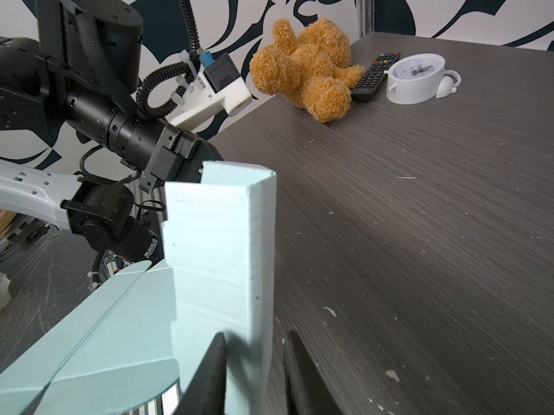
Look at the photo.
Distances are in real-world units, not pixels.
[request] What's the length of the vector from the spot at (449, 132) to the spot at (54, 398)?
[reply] Straight-line distance, the spot at (449, 132) to the spot at (54, 398): 20.2 inches.
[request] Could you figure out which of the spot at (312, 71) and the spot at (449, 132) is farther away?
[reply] Checking the spot at (312, 71) against the spot at (449, 132), the farther from the camera turns out to be the spot at (312, 71).
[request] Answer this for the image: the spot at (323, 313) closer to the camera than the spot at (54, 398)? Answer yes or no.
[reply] No
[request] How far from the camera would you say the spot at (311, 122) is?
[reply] The camera sees the spot at (311, 122) at a depth of 20.3 inches.
